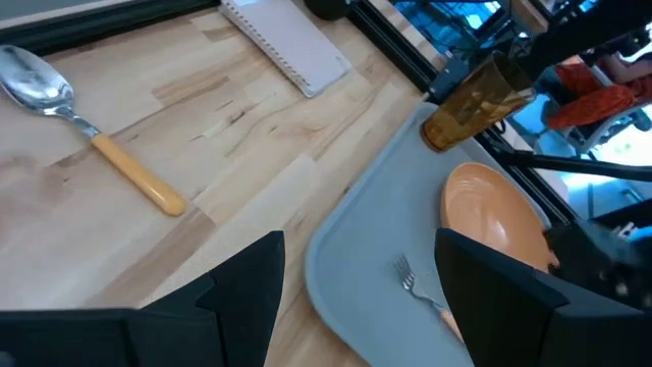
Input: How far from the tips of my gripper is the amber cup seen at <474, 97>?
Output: 44.8 cm
